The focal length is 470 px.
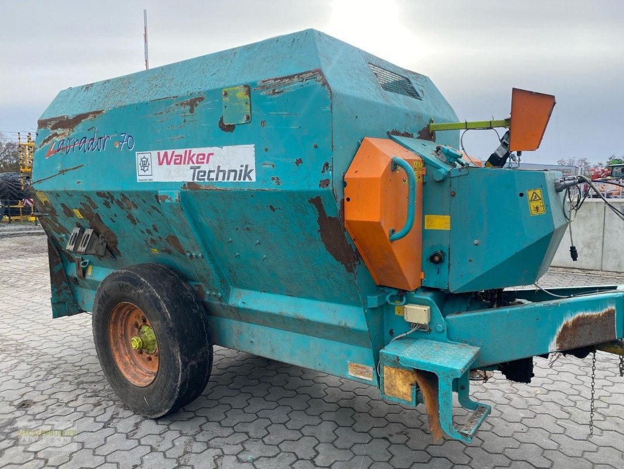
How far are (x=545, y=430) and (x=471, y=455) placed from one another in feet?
2.13

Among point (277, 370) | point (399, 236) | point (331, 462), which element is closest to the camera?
point (399, 236)

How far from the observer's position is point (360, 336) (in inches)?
104

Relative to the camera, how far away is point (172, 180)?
301 centimetres

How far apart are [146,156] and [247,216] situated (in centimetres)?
95

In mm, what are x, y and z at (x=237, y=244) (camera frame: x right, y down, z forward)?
(-463, 60, 2920)

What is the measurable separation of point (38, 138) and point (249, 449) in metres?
3.12

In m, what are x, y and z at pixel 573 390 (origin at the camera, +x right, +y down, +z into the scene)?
(2.11, 1.25, 3.78)

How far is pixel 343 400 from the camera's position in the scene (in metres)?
3.63

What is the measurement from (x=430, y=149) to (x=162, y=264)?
6.89 feet

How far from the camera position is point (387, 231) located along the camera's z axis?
231 cm

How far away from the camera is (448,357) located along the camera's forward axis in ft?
7.64

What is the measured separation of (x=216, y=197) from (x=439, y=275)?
1.36 metres

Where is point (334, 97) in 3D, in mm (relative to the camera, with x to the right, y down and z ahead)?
(110, -672, 2303)

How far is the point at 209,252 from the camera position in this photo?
10.2 ft

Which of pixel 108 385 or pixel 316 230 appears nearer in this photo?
pixel 316 230

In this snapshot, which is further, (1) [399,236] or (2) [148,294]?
(2) [148,294]

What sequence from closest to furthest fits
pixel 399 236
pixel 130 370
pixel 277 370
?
1. pixel 399 236
2. pixel 130 370
3. pixel 277 370

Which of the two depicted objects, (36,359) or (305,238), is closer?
(305,238)

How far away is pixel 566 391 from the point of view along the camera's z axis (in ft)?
12.4

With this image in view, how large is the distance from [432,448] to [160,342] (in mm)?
1885

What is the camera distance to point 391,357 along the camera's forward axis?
2438 millimetres

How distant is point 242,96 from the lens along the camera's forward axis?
263 centimetres
